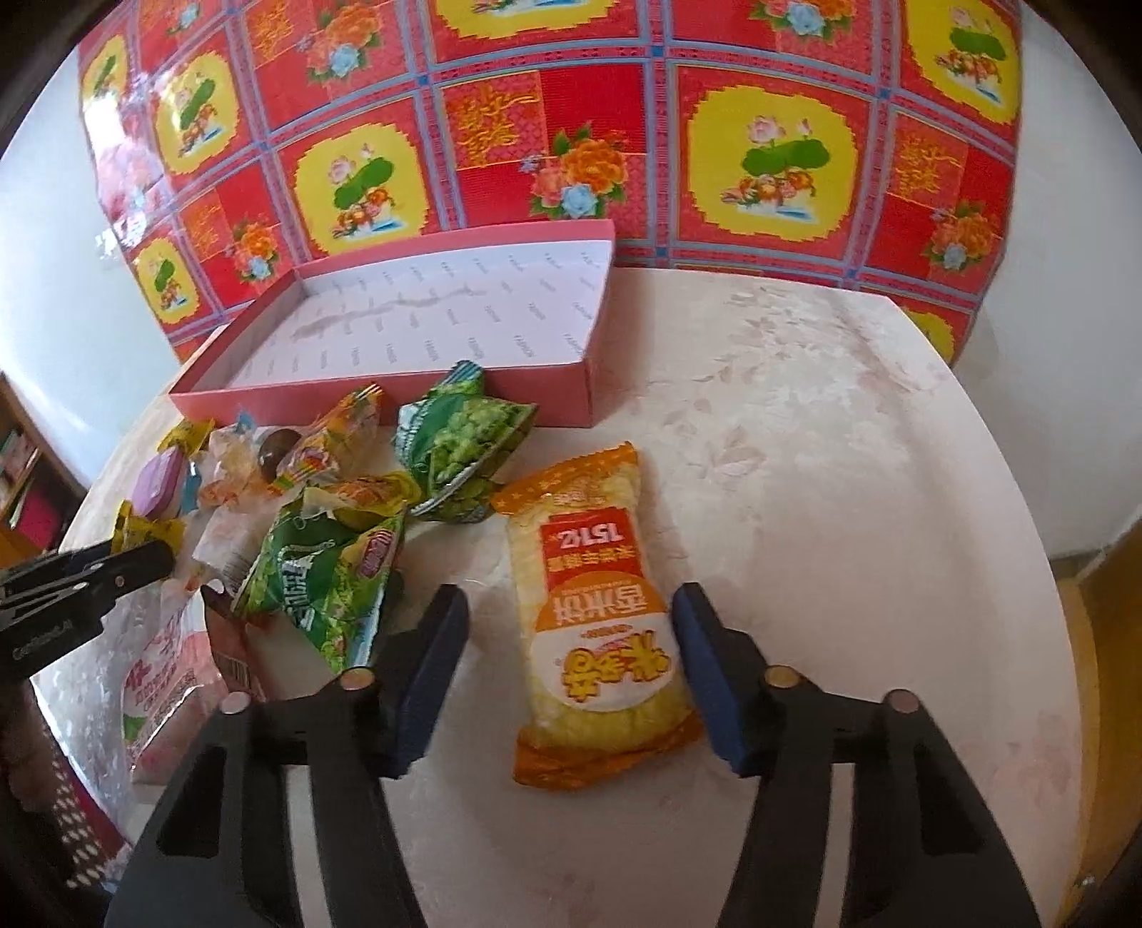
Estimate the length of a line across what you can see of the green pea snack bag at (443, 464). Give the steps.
Actual size ≈ 5.4 cm
Edges: (419, 517), (483, 379)
Apparent size = √((483 − 419)² + (517 − 379)²) = 152 px
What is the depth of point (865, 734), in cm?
5.6
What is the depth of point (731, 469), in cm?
15.4
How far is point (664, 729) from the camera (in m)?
0.09
